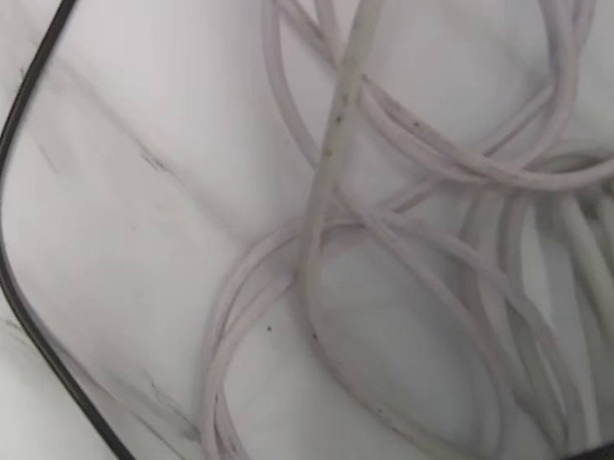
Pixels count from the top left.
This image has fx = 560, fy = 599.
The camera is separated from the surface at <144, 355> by 15.1 cm.
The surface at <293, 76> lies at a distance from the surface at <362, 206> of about 3.8 cm.
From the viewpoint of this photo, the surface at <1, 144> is 12.9 cm away.
